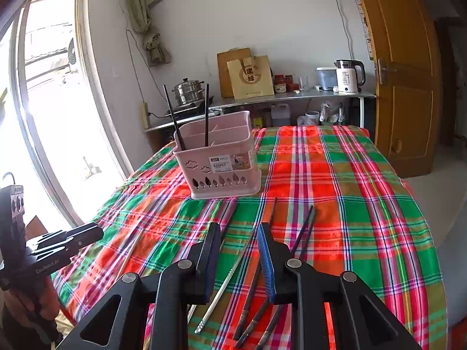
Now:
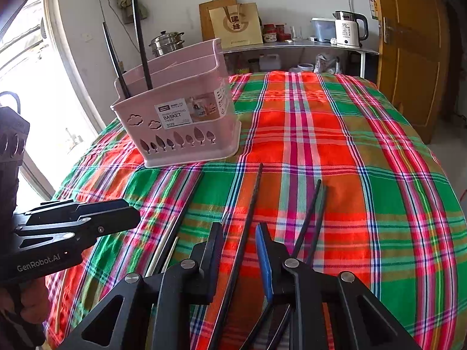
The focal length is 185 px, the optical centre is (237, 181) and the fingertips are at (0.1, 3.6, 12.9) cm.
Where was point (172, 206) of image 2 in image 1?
[219, 223]
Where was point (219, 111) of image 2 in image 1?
[250, 164]
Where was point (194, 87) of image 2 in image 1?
[236, 148]
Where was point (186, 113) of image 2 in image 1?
[229, 164]
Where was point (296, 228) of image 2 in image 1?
[297, 232]
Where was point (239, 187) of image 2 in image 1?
[262, 212]
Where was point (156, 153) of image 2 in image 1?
[203, 189]
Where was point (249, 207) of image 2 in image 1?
[269, 222]
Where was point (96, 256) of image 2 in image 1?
[156, 255]
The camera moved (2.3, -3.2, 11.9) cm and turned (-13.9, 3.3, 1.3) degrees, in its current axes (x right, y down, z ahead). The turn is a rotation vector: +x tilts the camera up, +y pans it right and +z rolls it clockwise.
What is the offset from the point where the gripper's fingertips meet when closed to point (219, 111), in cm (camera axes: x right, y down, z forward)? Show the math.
Match in image 1: (250, 164)
Lens distortion: small
With the camera's turn undone = (250, 164) rotated by (13.9, -3.3, -1.3) degrees = (239, 117)
Disparity in x = 239 - 219 = 20 px
Pixels from centre = 239 - 237 = 2 px
Depth = (focal length * move right - pixels from centre * move ahead) / disparity = (185 * 2.3 - 2 * 11.9) / 20 = (425.5 - 23.8) / 20 = 401.7 / 20 = 20.1 cm
Right of the camera ~ -2.0 cm
Down from the camera ~ -8.1 cm
Offset = (right, down, depth) - fingertips = (-2.0, -8.1, 20.1) - (0.1, 3.6, 12.9) = (-2.1, -11.7, 7.2) cm
Would closing now pinch that exact spot? no
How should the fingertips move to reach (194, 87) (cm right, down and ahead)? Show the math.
Match in image 1: (236, 148)
Lens distortion: too large to triangulate
Estimated depth ~ 16.6 cm
Right of the camera ~ -4.3 cm
Down from the camera ~ -9.5 cm
Offset = (right, down, depth) - fingertips = (-4.3, -9.5, 16.6) - (0.1, 3.6, 12.9) = (-4.4, -13.1, 3.7) cm
Would closing now pinch that exact spot? no
